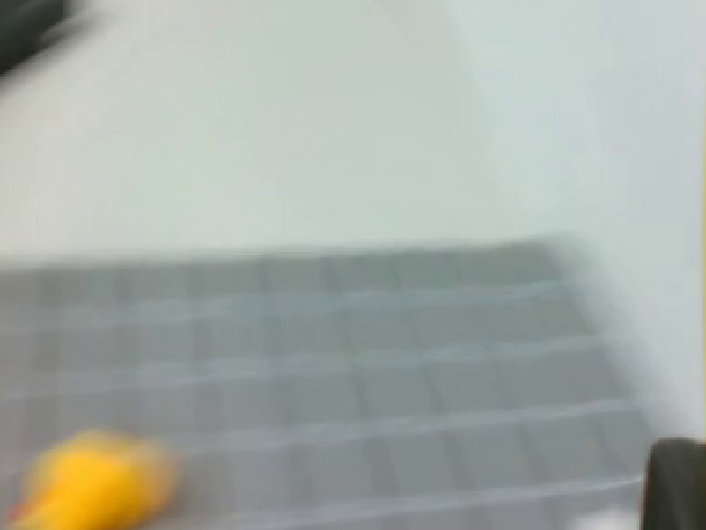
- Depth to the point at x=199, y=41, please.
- 0.816 meters
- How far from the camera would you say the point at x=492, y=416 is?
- 0.521 meters
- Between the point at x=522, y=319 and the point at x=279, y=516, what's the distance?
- 0.185 meters
